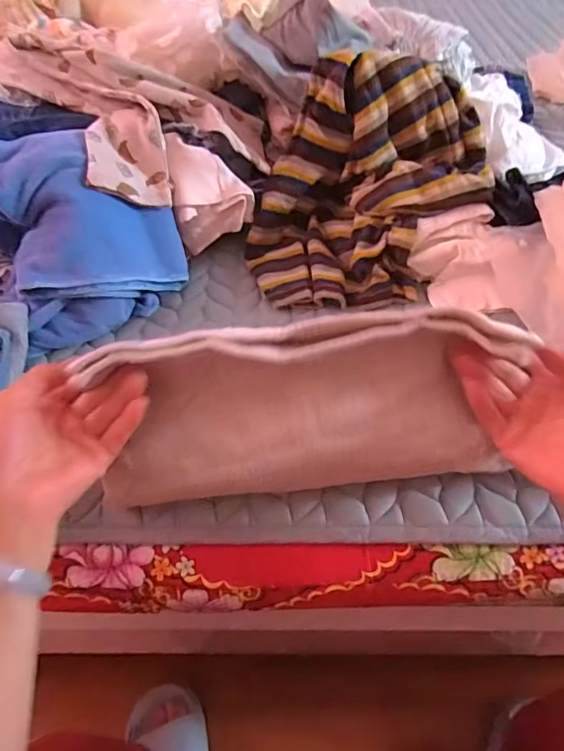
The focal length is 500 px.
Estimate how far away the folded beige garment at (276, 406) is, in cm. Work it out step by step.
Opposite edges: (79, 385), (537, 338)
True size ≈ 32.8 cm
Size in the image = √((537 - 79)² + (385 - 338)²) = 460 px
Depth = focal length × true size / size in the image = 500 × 32.8 / 460 = 35.7 cm
